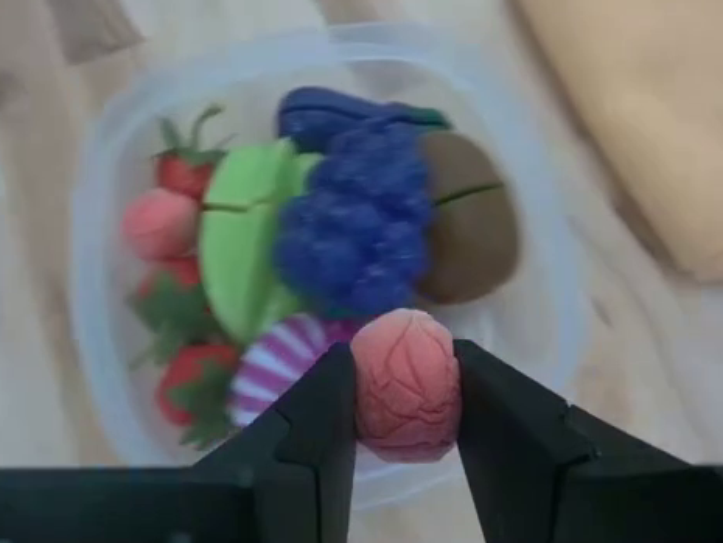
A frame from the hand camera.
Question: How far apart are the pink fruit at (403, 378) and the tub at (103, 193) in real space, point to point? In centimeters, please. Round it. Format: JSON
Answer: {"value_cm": 20}

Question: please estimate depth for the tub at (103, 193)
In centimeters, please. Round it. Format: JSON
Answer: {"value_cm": 23}

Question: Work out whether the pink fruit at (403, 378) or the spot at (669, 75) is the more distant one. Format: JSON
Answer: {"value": "spot at (669, 75)"}

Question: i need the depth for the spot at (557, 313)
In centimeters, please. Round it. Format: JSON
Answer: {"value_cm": 22}

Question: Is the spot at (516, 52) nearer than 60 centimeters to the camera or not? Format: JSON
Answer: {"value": true}

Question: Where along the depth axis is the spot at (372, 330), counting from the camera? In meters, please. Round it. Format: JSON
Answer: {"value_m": 0.10}

